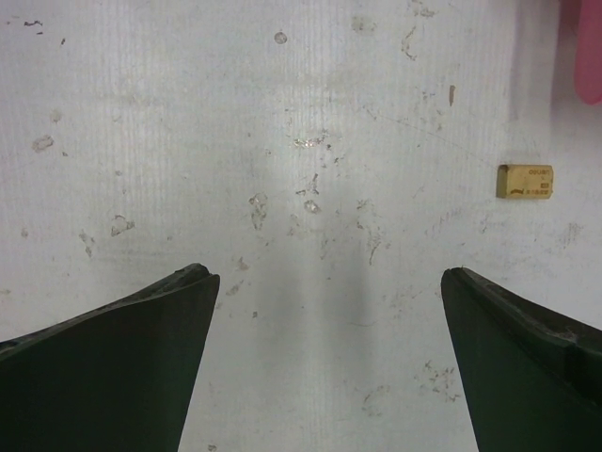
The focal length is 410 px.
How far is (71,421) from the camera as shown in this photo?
7.2 cm

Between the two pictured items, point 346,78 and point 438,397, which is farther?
point 438,397

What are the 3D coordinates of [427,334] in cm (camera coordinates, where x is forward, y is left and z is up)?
(27.1, -8.6, -7.4)

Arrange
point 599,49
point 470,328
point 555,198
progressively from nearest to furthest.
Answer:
point 470,328 < point 599,49 < point 555,198

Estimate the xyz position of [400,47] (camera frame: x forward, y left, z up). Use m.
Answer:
(0.243, -0.061, 0.108)

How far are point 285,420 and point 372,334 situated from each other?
0.081 metres

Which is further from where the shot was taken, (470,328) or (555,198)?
(555,198)

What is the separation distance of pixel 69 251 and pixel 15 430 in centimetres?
20.7

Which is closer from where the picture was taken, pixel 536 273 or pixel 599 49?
pixel 599 49

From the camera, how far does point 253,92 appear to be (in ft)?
0.792

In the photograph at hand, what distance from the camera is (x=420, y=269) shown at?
264 millimetres

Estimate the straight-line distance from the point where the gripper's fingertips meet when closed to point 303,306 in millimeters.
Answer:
118

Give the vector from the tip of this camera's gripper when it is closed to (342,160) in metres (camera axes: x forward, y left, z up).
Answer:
(0.101, -0.016, 0.058)

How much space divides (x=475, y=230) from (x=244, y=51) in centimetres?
18.3

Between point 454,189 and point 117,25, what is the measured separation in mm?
220

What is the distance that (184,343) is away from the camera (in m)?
0.123

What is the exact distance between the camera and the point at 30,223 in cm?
24.3

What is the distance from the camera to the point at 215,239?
25.2 cm

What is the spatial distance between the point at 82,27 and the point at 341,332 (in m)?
0.232

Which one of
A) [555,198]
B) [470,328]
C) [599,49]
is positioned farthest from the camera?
[555,198]

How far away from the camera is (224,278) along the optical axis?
0.839ft

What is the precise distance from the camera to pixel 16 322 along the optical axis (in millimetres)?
250

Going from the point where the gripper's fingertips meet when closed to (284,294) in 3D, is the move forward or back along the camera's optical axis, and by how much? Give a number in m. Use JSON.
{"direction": "forward", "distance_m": 0.111}

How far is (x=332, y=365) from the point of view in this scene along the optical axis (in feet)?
0.883

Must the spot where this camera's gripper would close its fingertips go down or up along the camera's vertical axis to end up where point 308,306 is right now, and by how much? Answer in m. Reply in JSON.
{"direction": "down", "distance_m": 0.033}

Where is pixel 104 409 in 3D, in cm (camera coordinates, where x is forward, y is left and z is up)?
(8.2, 3.8, -3.5)

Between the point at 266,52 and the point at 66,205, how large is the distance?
144 mm
